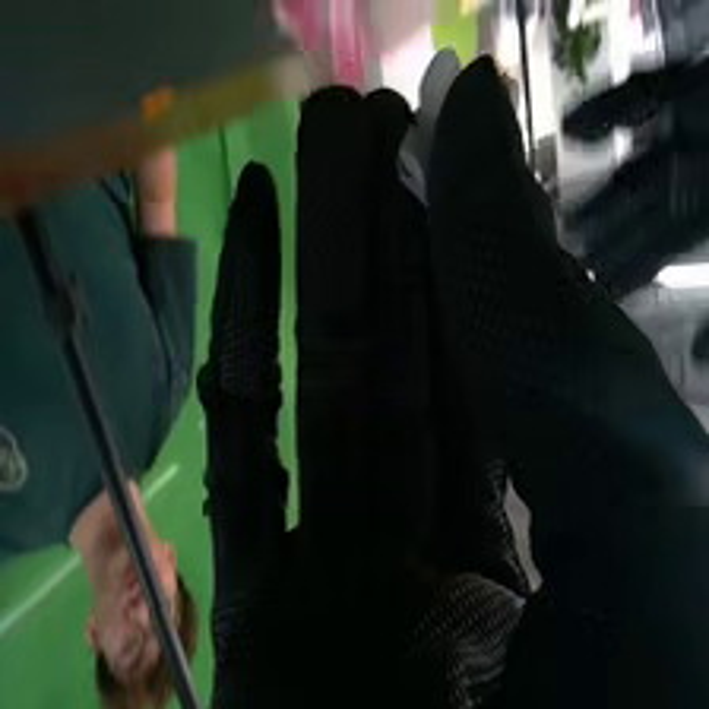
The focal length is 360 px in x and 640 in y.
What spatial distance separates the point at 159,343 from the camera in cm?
77.7

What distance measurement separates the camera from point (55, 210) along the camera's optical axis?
0.62m

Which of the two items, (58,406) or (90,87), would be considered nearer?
(90,87)

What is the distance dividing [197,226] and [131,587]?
0.83 meters

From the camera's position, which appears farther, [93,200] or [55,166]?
[93,200]

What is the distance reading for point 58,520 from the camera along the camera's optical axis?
695 mm

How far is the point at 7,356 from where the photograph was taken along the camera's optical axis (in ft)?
1.95

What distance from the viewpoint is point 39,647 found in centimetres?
103.1

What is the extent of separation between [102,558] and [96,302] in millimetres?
295

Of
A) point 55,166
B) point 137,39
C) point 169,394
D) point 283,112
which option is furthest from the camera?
point 283,112

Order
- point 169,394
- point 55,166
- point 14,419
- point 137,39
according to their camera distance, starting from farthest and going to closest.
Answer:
point 169,394
point 14,419
point 55,166
point 137,39

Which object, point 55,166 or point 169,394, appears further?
point 169,394

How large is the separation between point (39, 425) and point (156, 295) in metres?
0.24

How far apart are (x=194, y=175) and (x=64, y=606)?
891mm

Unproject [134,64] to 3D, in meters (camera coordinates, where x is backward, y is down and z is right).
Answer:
(-0.220, -0.100, -0.138)

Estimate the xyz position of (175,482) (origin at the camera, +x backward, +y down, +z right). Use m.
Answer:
(-1.194, 0.247, -0.611)

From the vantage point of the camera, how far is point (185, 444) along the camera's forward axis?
122.6 centimetres

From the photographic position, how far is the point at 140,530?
40.8 centimetres

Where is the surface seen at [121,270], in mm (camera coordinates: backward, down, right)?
(-705, -91, -469)

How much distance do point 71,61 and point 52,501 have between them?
2.294 ft

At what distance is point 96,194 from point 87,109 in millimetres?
553

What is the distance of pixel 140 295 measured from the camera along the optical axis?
2.434 feet

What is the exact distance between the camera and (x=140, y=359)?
0.75m
